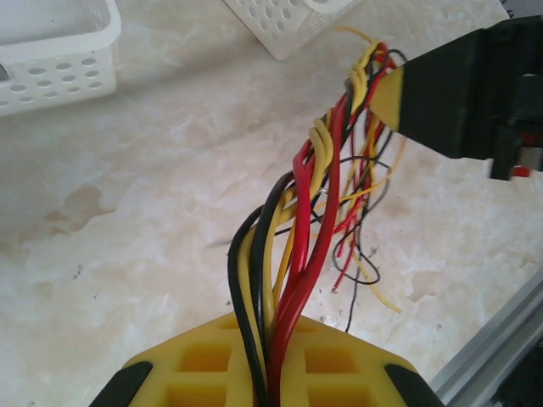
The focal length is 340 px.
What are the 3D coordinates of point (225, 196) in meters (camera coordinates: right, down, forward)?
(-0.033, -0.008, 0.276)

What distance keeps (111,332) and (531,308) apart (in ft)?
1.396

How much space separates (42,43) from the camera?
0.173 metres

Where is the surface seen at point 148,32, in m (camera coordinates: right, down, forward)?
(-0.100, -0.148, 0.282)

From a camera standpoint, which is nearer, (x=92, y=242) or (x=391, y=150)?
(x=92, y=242)

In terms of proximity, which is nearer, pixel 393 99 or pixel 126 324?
pixel 393 99

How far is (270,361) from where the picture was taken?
2.62 inches

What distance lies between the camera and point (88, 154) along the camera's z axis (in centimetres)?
24.8

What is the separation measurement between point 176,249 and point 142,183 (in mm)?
57

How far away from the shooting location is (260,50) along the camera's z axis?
0.315m

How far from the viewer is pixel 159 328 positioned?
24.1 cm

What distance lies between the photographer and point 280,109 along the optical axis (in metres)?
0.310

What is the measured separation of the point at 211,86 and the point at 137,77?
0.061 meters

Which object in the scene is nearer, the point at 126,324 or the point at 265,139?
the point at 126,324

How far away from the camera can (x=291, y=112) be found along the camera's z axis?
313 millimetres

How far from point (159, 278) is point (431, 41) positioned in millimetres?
403

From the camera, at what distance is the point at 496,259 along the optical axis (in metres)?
0.362

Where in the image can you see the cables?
(310, 212)
